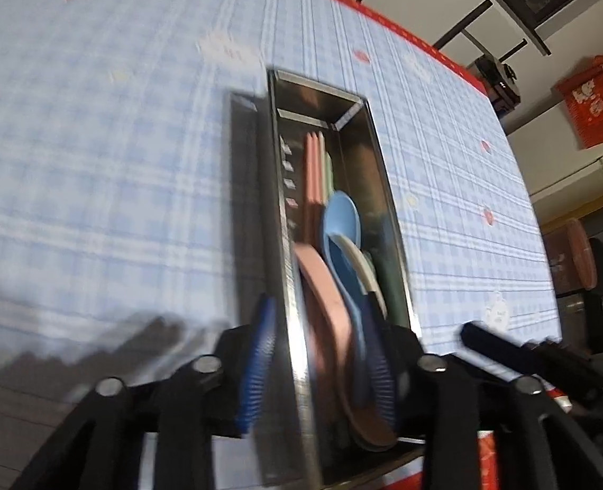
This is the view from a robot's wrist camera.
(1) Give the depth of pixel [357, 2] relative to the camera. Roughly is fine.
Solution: It's roughly 0.43 m from the lens.
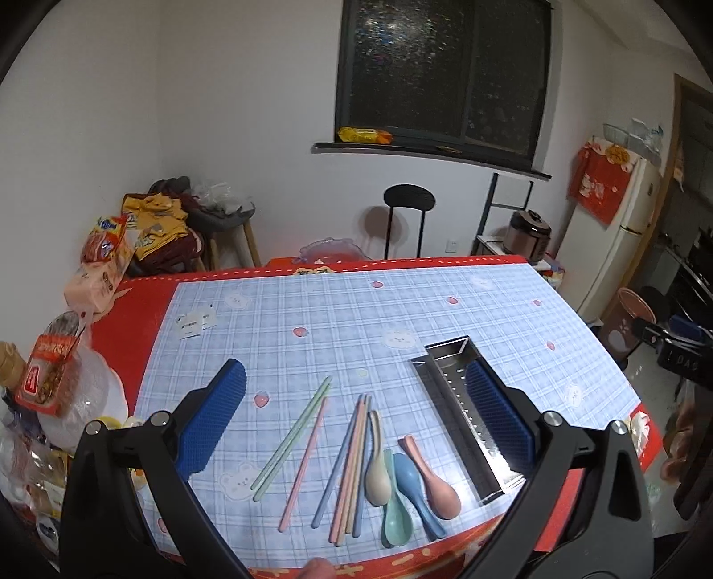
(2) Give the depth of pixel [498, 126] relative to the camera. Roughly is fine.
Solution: It's roughly 1.35 m from the lens.
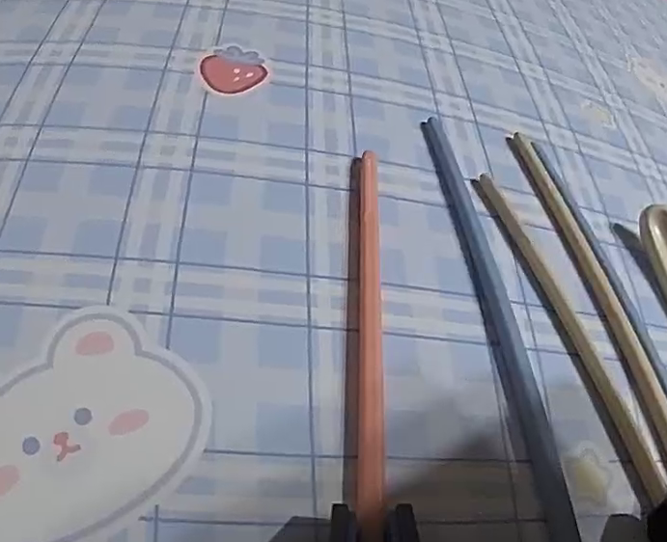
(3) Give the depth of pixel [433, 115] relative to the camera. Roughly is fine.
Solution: It's roughly 0.22 m from the lens.
